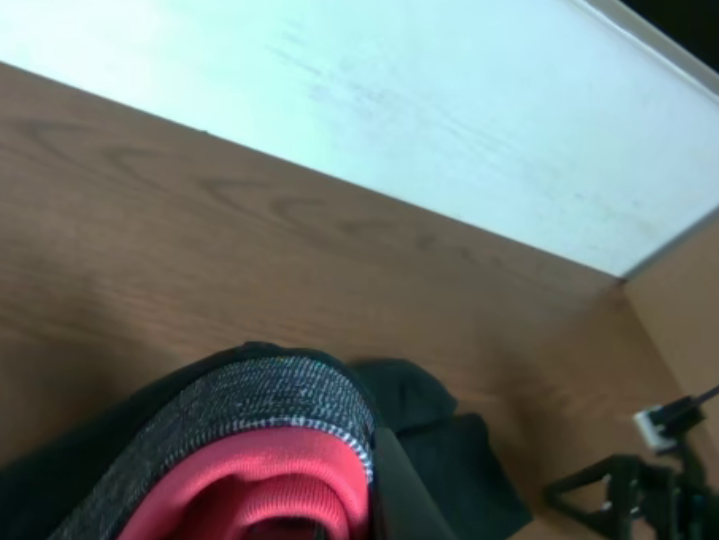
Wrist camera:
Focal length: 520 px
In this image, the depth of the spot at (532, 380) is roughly 72 cm.
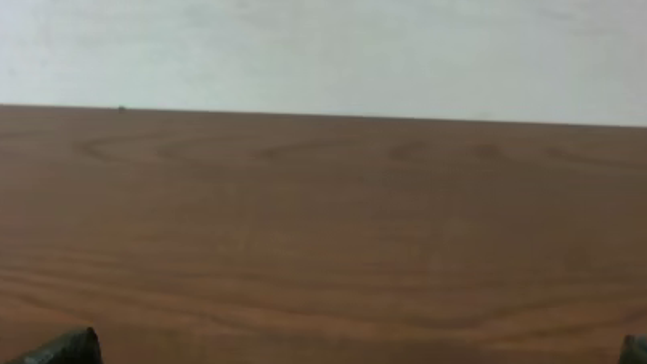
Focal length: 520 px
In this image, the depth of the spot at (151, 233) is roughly 43 cm.
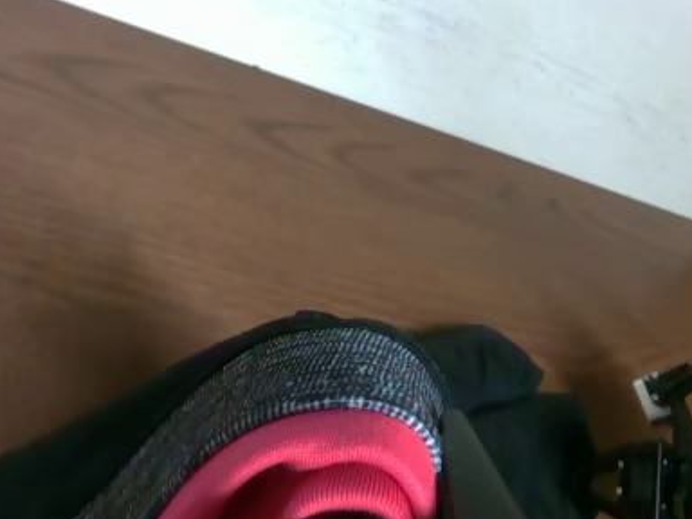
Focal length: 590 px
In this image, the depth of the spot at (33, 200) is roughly 47 cm.
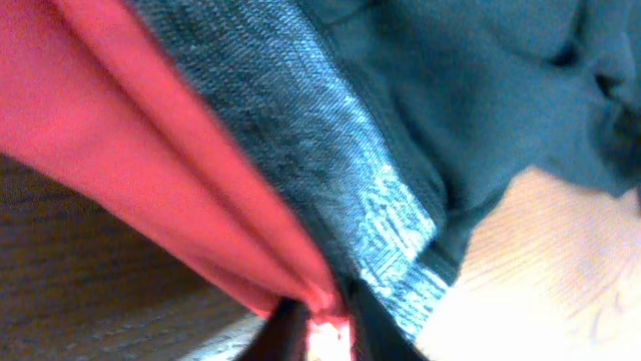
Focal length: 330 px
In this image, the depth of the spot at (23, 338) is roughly 7 cm.
